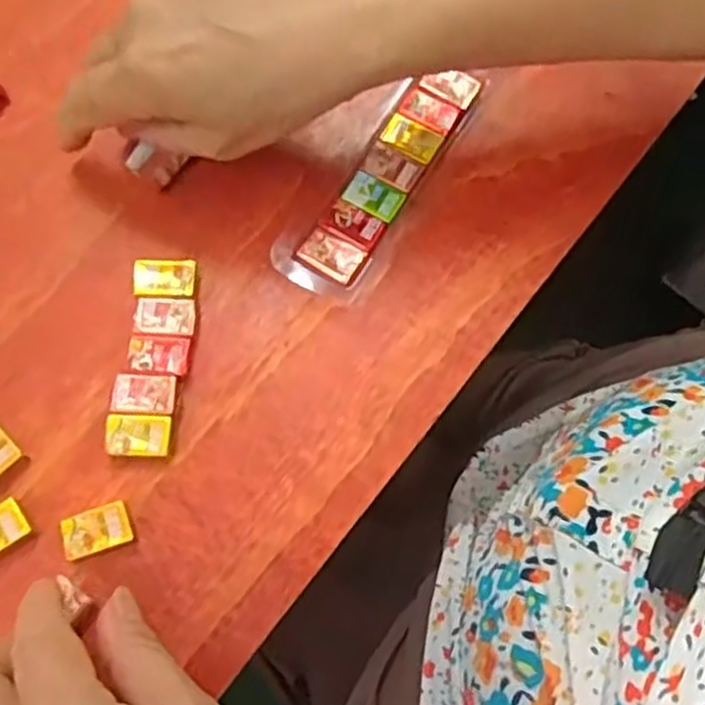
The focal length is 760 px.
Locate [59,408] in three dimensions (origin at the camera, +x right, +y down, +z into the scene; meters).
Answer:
(-0.122, 0.023, 0.315)

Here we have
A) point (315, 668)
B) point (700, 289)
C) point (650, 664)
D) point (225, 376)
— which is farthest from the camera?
point (700, 289)

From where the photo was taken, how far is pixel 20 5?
14.68 inches

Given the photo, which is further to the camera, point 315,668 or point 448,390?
point 315,668

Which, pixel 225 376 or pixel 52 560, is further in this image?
pixel 225 376

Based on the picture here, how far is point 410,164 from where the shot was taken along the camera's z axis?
0.345 metres

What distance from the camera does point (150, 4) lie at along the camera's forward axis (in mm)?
275

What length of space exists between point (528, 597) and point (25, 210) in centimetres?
27.8

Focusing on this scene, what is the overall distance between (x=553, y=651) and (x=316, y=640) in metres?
0.122

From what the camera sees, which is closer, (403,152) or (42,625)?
(42,625)

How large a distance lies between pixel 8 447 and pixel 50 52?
0.626 feet

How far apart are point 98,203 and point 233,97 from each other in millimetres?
98

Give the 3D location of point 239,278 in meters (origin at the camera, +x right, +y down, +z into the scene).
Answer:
(-0.049, -0.032, 0.334)

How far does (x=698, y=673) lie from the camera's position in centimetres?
20.9

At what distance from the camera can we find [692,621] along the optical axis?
0.221 m

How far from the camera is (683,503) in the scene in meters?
0.286

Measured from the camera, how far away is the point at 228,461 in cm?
30.9

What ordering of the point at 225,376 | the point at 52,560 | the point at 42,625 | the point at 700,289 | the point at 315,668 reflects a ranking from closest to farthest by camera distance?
1. the point at 42,625
2. the point at 52,560
3. the point at 225,376
4. the point at 315,668
5. the point at 700,289

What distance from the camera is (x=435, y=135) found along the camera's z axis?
35.0cm

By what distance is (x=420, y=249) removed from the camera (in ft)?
1.123

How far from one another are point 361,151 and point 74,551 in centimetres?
20.9

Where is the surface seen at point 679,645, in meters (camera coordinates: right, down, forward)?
(0.096, 0.086, 0.220)

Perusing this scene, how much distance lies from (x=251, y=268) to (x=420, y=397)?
0.304 ft
